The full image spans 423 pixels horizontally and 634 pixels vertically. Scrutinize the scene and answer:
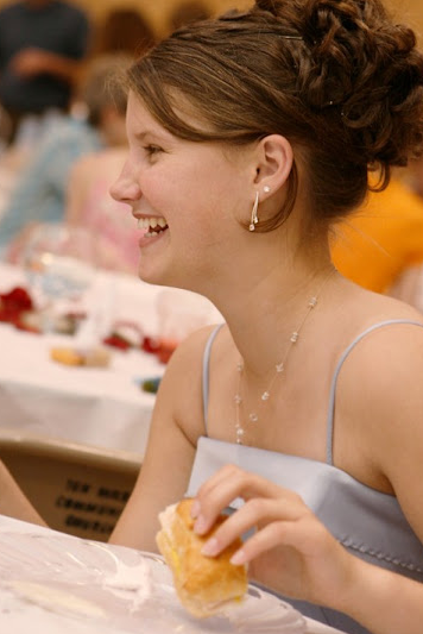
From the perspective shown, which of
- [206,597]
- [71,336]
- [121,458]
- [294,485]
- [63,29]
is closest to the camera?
[206,597]

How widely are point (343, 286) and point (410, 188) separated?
7794 millimetres

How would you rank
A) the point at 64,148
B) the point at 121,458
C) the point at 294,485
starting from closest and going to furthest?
the point at 294,485, the point at 121,458, the point at 64,148

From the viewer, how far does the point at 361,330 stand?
8.05ft

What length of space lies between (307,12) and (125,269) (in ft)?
13.0

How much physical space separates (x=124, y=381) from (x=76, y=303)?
39.9 inches

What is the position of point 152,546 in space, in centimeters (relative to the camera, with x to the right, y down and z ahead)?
(-8, 33, 277)

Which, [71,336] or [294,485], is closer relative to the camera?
[294,485]

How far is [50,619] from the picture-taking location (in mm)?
1826

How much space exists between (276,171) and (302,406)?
0.31 metres

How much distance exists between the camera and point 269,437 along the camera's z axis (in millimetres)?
2635

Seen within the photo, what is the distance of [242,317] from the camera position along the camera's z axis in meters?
2.62

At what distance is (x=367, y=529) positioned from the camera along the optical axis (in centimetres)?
250

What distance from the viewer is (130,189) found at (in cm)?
249

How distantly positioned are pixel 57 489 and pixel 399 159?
116cm

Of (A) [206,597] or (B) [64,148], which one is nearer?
(A) [206,597]

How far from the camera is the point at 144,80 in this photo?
2561 mm

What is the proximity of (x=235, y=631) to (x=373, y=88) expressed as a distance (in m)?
0.88

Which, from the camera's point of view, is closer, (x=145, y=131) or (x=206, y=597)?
(x=206, y=597)

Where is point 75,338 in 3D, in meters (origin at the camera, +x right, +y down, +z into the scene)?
(-0.33, 0.05, 4.71)

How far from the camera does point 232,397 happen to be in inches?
110

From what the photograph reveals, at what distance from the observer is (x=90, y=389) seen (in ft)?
13.1

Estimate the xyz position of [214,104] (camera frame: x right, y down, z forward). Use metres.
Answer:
(0.00, -0.27, 2.49)
